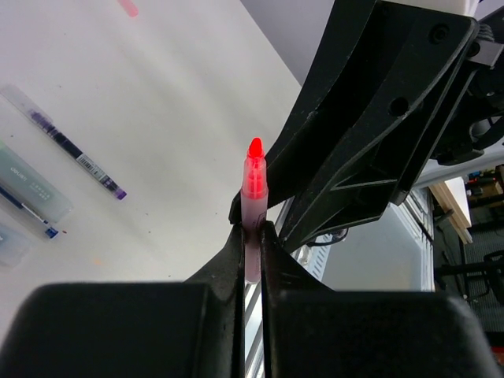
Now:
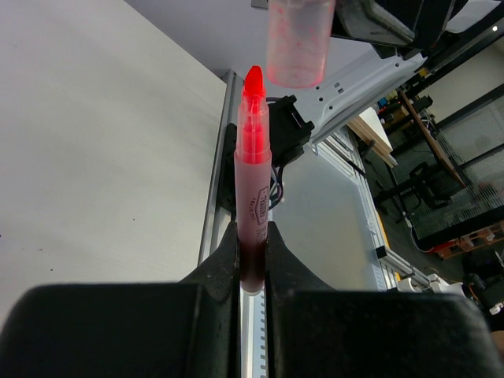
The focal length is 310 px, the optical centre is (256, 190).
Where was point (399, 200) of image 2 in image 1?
[463, 280]
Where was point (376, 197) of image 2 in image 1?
[437, 268]
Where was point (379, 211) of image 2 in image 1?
[436, 284]
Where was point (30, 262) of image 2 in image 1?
[136, 221]
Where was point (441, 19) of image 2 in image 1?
moved
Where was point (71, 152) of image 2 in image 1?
[186, 144]
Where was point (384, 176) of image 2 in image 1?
[454, 249]
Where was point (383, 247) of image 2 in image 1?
hidden
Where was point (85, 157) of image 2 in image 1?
[195, 151]
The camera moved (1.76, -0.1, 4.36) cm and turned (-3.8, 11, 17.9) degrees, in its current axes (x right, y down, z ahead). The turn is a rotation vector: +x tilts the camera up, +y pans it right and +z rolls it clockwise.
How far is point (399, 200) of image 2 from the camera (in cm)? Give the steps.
Match in image 1: (463, 280)
Lens distortion: small
Corrected for the turn = (463, 280) rotated by (3.8, -11, -17.9) degrees = (397, 199)
Shift in x = 397 - 399 = -2 px, too small to triangulate
Depth: about 431.4 cm
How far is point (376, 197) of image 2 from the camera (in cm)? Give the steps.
Match in image 1: (437, 268)
Lens distortion: small
Corrected for the turn = (437, 268) rotated by (3.8, -11, -17.9) degrees = (374, 196)
Shift in x = 374 - 376 = -2 px, too small to triangulate
Depth: about 375.2 cm
